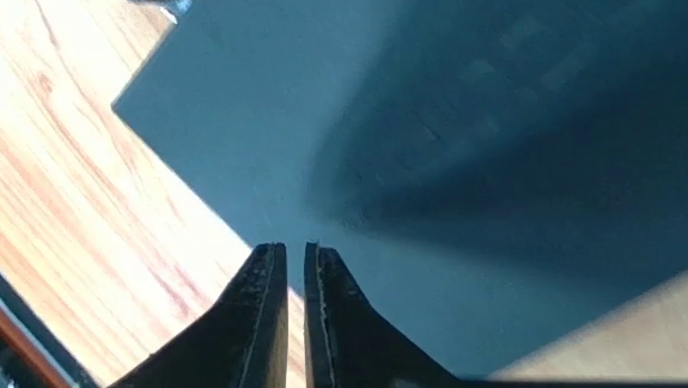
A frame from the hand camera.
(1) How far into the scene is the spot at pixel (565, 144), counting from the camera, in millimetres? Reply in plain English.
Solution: From the viewpoint of this photo, the spot at pixel (565, 144) is 149 millimetres away.
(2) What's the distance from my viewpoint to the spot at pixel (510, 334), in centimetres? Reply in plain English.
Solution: Along the camera's viewing axis, the spot at pixel (510, 334) is 17.0 centimetres out.
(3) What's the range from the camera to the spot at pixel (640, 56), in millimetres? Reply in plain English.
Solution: The spot at pixel (640, 56) lies at roughly 137 millimetres from the camera.
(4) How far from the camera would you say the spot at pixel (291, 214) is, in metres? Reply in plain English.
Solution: The spot at pixel (291, 214) has a depth from the camera of 0.181 metres.
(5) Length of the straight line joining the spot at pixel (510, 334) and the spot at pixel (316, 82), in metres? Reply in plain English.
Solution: The vector from the spot at pixel (510, 334) to the spot at pixel (316, 82) has a length of 0.069 metres.
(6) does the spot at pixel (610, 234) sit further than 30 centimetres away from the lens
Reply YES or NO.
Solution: NO
